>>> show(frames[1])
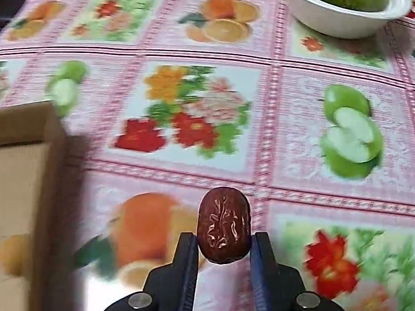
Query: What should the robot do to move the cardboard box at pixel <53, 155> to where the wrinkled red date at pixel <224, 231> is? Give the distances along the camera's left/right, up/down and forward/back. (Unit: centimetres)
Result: 11.1 right, 3.2 down, 5.9 back
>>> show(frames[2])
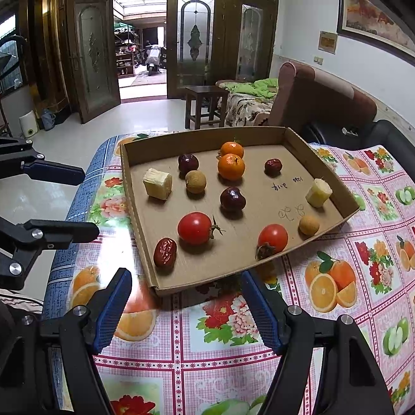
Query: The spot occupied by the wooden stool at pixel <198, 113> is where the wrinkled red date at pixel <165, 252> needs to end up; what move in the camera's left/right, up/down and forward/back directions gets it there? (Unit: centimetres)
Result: 14.2 right, 103.2 up, 147.5 forward
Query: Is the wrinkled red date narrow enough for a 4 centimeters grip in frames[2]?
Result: Yes
